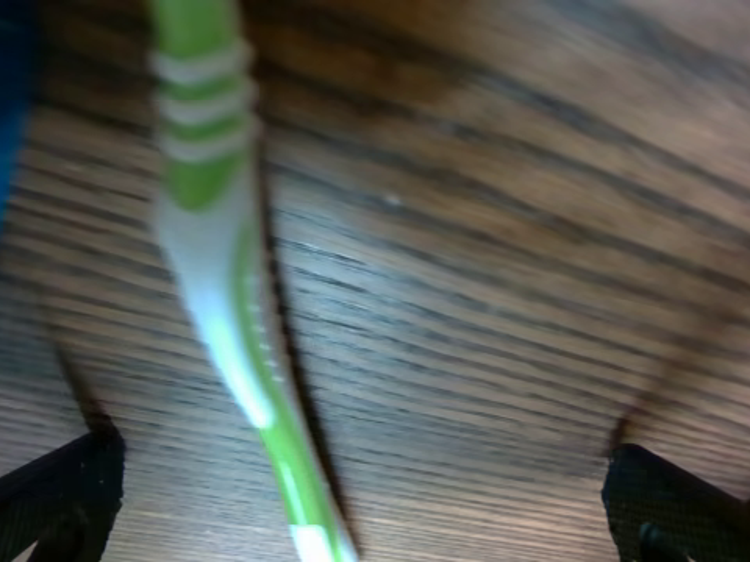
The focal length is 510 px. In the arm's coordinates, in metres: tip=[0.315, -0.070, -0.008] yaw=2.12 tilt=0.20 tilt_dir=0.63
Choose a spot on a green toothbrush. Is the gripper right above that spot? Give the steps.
Green toothbrush: pixel (208, 211)
Where the gripper would land: (355, 454)
Gap right in the picture: about -0.018 m
Gap up in the picture: about 0.055 m
Picture right, in the arm's axes = (cos(yaw), sin(yaw)) = (cos(2.12), sin(2.12)) = (-0.522, 0.853)
Picture up, in the arm's axes = (-sin(yaw), cos(yaw)) = (-0.853, -0.522)
Move = gap right * picture right + gap up * picture up = -0.018 * (-0.522, 0.853) + 0.055 * (-0.853, -0.522) = (-0.038, -0.044) m
New position = tip + move = (0.315, -0.070) + (-0.038, -0.044) = (0.277, -0.114) m
Length of the move = sqrt((-0.038)^2 + (-0.044)^2) = 0.058 m
Lined up (within 0.02 m)? 0.058 >= 0.02, so no
